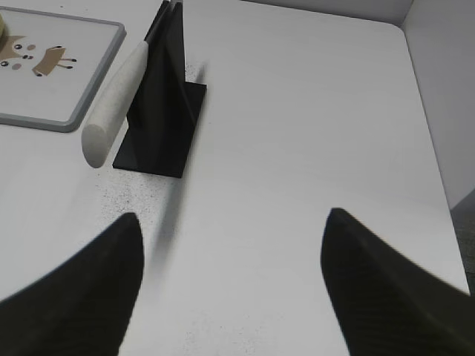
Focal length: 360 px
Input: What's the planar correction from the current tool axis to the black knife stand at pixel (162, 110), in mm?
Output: 74 millimetres left / 38 millimetres down.
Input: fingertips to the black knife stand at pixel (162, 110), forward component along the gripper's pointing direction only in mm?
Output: Approximately 289 millimetres.
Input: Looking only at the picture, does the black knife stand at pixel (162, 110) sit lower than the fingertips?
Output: No.
